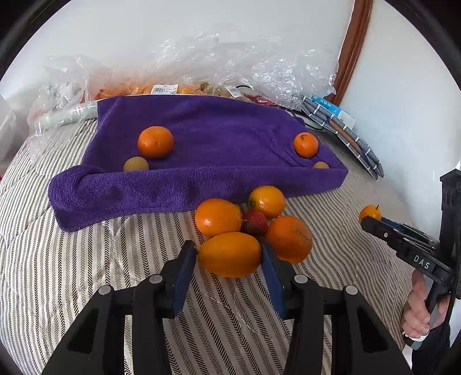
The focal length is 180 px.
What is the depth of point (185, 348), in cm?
7.9
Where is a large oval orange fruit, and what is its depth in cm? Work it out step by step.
Location: (232, 254)
Edges: (229, 232), (229, 277)
Apparent size = 277 − 232 = 45 px
Physical size ≈ 2.9 cm
Depth = focal length × physical size / apparent size = 180 × 2.9 / 45 = 11.6 cm
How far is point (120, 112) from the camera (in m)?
0.194
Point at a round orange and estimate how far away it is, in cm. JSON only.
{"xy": [156, 141], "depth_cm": 16.5}
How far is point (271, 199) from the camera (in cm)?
15.0
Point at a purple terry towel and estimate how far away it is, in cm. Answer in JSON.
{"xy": [232, 147], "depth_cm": 23.3}
